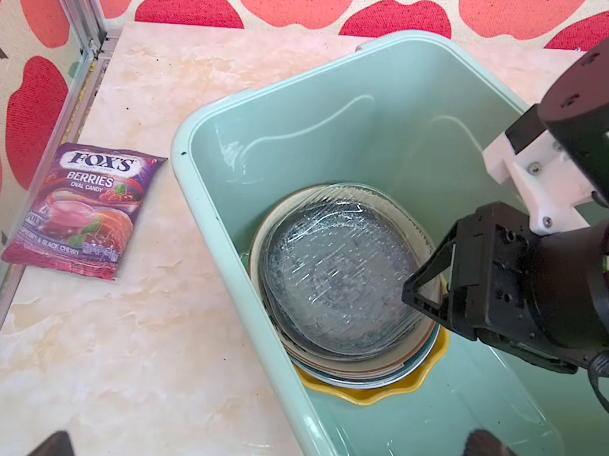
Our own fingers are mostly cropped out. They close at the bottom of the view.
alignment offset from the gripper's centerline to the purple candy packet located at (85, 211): 198 mm to the left / 98 mm down.
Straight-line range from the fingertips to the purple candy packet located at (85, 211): 402 mm.
